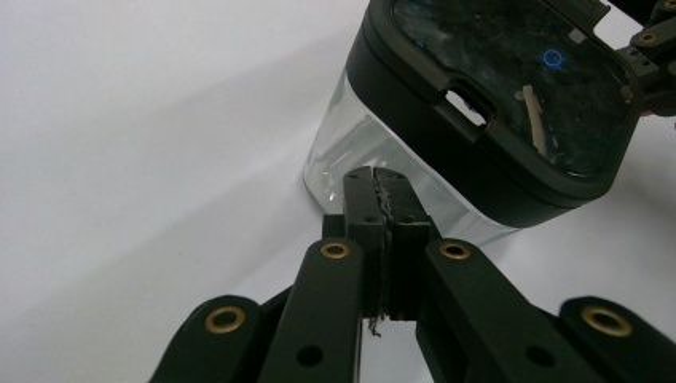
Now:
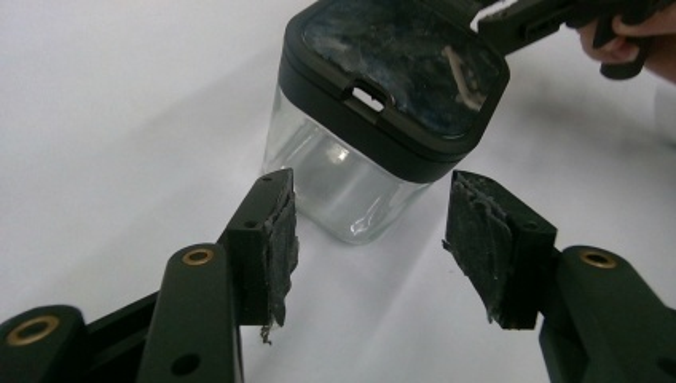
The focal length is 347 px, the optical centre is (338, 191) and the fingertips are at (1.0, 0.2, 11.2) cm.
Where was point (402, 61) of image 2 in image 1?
[514, 64]
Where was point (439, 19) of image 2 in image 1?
[557, 19]
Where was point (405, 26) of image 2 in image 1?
[517, 21]
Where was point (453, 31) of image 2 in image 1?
[575, 35]
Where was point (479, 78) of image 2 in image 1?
[609, 101]
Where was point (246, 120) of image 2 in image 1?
[291, 112]
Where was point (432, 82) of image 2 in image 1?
[552, 96]
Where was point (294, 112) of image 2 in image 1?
[358, 109]
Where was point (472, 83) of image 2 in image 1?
[601, 105]
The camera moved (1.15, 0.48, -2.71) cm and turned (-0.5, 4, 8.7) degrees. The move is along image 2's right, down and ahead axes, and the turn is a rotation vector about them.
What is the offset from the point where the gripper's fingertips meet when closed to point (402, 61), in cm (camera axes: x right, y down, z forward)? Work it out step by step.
Same point in image 1: (514, 64)
Lens distortion: small
With the camera's turn undone = (514, 64) rotated by (0.5, -4, -8.7) degrees = (465, 42)
Shift in x = 465 - 402 = 63 px
Pixels from centre = 465 - 338 = 127 px
Depth = (focal length * move right - pixels from centre * move ahead) / shift = (347 * 1.15 - 127 * (-2.71)) / 63 = (399.05 - (-344.17)) / 63 = 743.22 / 63 = 11.8 cm
Right of the camera = (x - centre x) * depth / focal length = (402 - 338) * 11.8 / 347 = 2.2 cm
Down from the camera = (y - centre y) * depth / focal length = (61 - 191) * 11.8 / 347 = -4.4 cm
From the fingertips = (right, down, depth) - fingertips = (2.2, -4.4, 11.8) - (1.0, 0.2, 11.2) = (1.2, -4.6, 0.6) cm
Would closing now pinch that exact spot? no
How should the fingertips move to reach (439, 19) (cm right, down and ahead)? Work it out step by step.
Same point in image 1: (557, 19)
Lens distortion: small
With the camera's turn undone = (557, 19) rotated by (0.5, -4, -8.7) degrees = (498, -7)
Shift in x = 498 - 439 = 59 px
Pixels from centre = 498 - 338 = 160 px
Depth = (focal length * move right - pixels from centre * move ahead) / shift = (347 * 1.15 - 160 * (-2.71)) / 59 = (399.05 - (-433.6)) / 59 = 832.65 / 59 = 14.1 cm
Right of the camera = (x - centre x) * depth / focal length = (439 - 338) * 14.1 / 347 = 4.1 cm
Down from the camera = (y - centre y) * depth / focal length = (19 - 191) * 14.1 / 347 = -7.0 cm
From the fingertips = (right, down, depth) - fingertips = (4.1, -7.0, 14.1) - (1.0, 0.2, 11.2) = (3.1, -7.2, 2.9) cm
Would closing now pinch that exact spot? no
